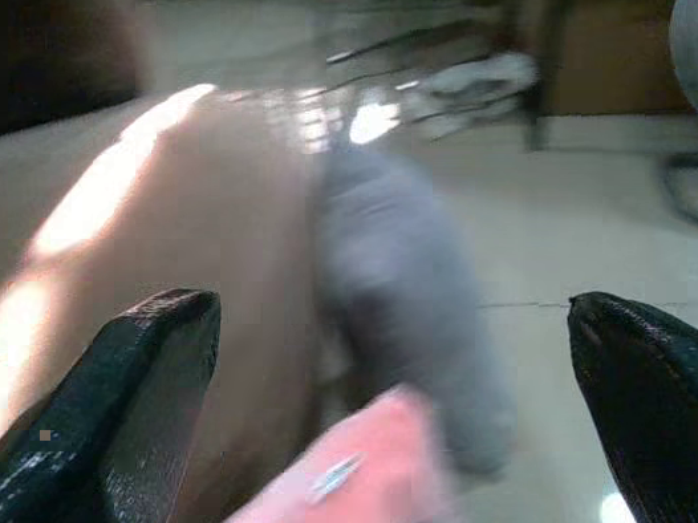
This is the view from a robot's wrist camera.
Report the depth value at the grey pillow near (401, 287). Give it in centimeters. Round it.

43 cm

Point (494, 414) vs the pink pillow near (348, 506), which is nearer the lens?

the pink pillow near (348, 506)

What's the distance to point (628, 428) from the camera position, in centimeters? Round it.

8 cm

How far from the grey pillow near (401, 287) is point (231, 122), in centimeters? Round it.

30 cm

I need to know: is point (258, 234) over 60 cm from the camera?

no

